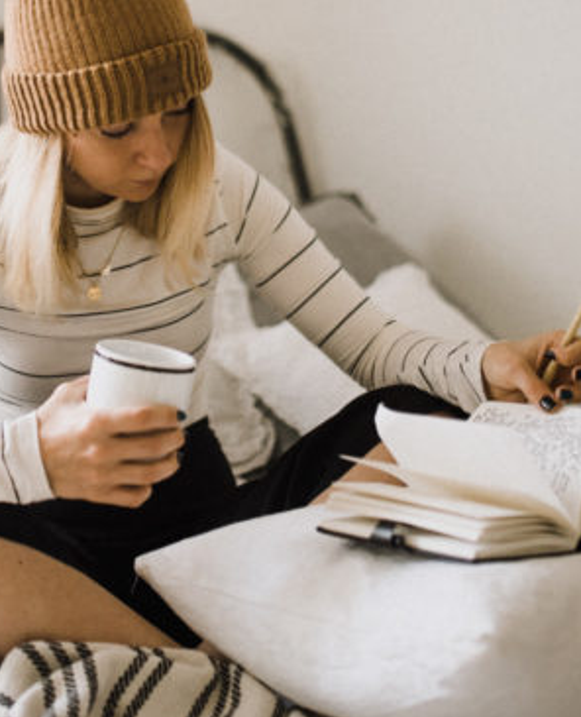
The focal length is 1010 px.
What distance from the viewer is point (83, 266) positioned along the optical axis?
1.14 m

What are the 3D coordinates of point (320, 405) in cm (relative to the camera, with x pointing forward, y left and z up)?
(157, -4, -7)

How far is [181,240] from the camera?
3.74 ft

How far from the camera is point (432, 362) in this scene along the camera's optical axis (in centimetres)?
119

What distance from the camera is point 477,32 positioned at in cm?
175

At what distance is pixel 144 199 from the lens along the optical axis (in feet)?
3.63

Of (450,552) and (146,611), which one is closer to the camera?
(450,552)

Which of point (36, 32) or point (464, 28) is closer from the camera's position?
point (36, 32)

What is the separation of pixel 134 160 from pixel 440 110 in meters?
1.00

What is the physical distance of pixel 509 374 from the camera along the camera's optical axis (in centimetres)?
110

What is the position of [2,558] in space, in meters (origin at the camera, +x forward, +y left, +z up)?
(0.93, 0.26, -0.18)

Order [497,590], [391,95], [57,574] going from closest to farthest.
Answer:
[497,590] < [57,574] < [391,95]

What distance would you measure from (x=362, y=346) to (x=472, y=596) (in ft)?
1.72

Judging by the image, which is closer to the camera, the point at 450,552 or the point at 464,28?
the point at 450,552

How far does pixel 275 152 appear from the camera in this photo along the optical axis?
2.39 metres

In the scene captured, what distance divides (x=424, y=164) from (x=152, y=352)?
4.22ft

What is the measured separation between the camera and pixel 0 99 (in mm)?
2055

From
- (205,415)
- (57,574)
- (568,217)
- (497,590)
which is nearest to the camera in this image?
(497,590)

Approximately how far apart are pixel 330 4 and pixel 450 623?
5.52ft

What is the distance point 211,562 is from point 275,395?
0.70 m

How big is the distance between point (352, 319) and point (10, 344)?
0.41 metres

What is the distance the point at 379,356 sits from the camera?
1.25 m

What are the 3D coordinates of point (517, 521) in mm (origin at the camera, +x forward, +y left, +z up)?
(827, -176, -125)
